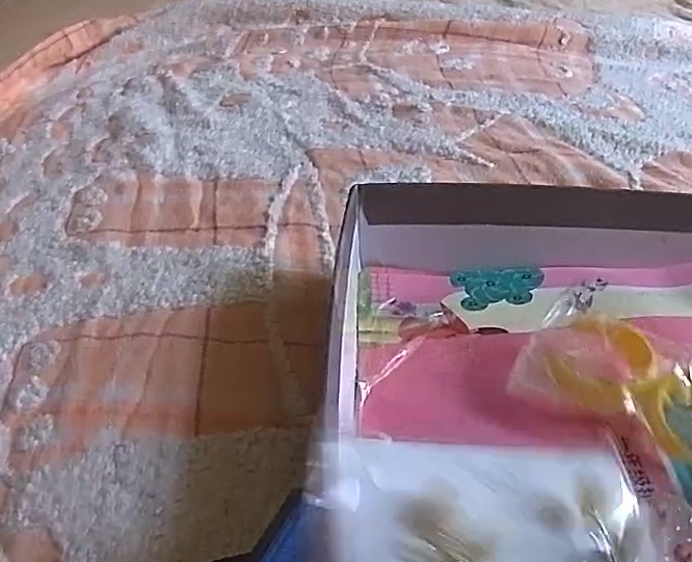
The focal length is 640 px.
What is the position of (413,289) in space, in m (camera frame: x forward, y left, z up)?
(0.246, -0.026, -0.003)

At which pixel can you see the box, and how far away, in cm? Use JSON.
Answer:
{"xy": [617, 211], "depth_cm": 24.0}

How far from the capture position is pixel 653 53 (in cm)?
51.7

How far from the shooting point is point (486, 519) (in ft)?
0.33

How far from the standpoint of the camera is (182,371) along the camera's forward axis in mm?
215

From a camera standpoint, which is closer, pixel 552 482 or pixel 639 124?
pixel 552 482

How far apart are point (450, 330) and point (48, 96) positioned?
15.56 inches

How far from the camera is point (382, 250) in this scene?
0.25m

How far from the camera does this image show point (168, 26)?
0.55m

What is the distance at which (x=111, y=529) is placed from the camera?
0.545 feet

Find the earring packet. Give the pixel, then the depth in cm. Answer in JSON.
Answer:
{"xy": [482, 549], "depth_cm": 9.7}

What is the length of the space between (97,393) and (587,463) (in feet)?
0.54

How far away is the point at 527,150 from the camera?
13.42 inches

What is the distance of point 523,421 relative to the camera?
19.0 centimetres

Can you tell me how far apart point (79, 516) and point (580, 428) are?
0.16 metres

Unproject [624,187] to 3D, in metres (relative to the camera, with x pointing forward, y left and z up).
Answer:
(0.305, -0.141, 0.051)

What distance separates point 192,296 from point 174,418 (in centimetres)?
6.2

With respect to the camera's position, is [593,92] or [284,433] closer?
[284,433]

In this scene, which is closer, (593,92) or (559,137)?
(559,137)
